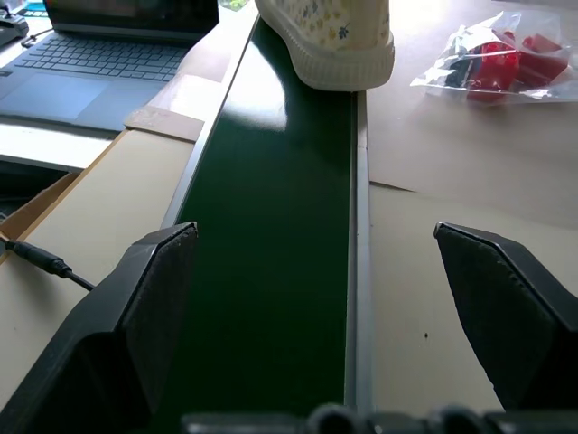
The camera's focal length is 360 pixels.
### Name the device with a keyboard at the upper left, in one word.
Laptop

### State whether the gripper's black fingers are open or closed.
Open

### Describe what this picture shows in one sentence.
A gripper's two black fingers are open over a green conveyor belt with a cream patterned shoe at its far end, with a laptop on the left and a clear plastic bag of red items on the right.

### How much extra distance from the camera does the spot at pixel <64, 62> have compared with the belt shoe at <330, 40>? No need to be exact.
about 31 centimetres

